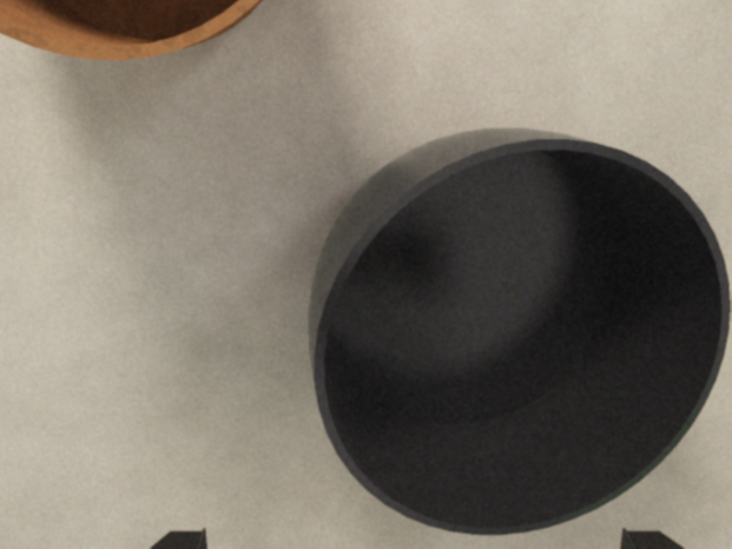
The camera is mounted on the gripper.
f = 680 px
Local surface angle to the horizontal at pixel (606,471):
89°
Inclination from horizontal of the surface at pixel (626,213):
80°
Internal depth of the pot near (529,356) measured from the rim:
46 millimeters
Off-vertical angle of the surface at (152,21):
90°
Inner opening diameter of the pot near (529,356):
103 millimeters
